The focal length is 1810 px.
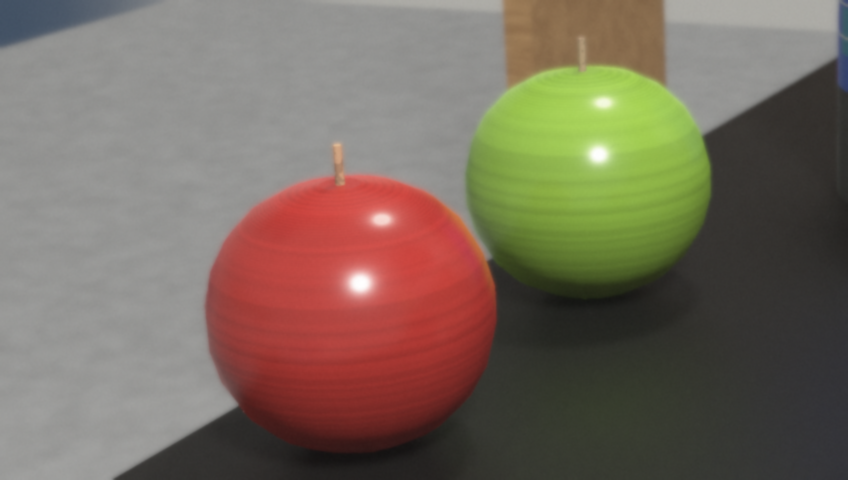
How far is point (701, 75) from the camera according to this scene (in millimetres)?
4737

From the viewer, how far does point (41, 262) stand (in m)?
3.58

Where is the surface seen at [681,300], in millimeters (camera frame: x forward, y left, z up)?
(555, -79, -19)

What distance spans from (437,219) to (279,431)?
0.215 ft

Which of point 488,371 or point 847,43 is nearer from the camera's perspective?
point 488,371

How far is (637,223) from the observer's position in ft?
1.73

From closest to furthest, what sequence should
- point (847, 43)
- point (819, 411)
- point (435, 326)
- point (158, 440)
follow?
1. point (435, 326)
2. point (819, 411)
3. point (847, 43)
4. point (158, 440)

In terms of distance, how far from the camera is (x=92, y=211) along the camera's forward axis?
153.36 inches

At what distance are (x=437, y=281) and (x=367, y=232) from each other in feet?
0.07

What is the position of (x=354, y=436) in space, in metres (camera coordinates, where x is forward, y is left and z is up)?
(0.441, 0.017, -0.048)

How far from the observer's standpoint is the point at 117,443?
271.0cm

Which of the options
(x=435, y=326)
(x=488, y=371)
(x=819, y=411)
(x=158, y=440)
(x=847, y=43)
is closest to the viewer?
(x=435, y=326)

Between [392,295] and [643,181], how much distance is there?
124 millimetres

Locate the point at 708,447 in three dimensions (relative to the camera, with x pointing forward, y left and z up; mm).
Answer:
(454, -71, -52)

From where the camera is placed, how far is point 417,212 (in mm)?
444

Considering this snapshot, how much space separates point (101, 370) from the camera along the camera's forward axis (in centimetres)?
300.0

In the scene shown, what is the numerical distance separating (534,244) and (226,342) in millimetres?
125

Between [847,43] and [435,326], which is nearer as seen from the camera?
[435,326]

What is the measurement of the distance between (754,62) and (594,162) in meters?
4.42

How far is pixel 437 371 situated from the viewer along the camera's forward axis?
0.44 meters

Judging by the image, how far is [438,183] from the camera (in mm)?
3930
